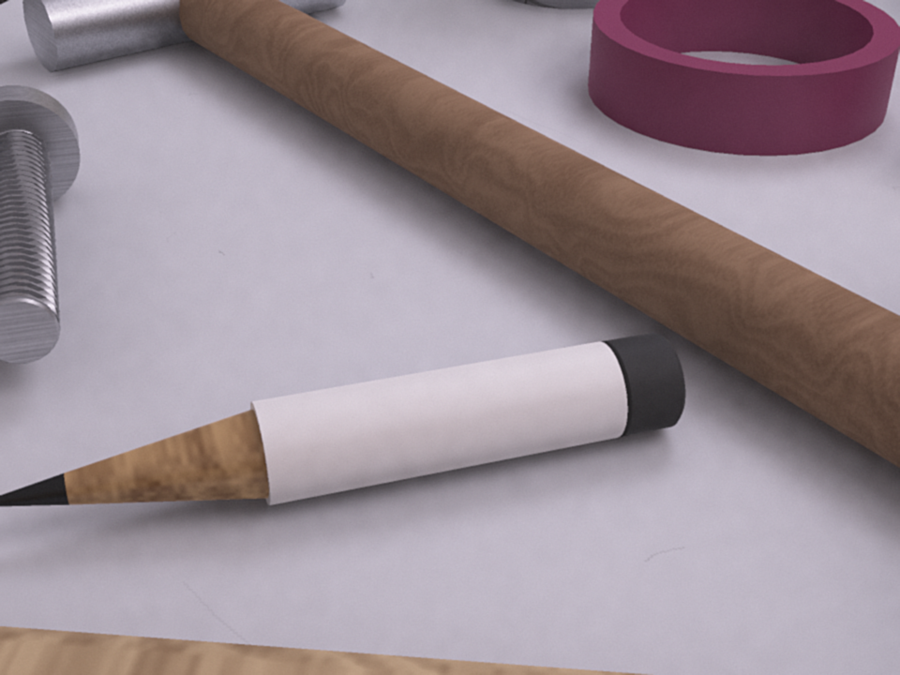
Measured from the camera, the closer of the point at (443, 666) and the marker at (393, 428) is the point at (443, 666).
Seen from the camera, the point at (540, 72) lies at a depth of 40.8cm.
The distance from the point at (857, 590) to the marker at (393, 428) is 8.4cm.
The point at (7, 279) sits 25.0cm from the camera.
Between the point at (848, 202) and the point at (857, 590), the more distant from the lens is the point at (848, 202).
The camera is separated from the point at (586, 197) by 28.1cm.
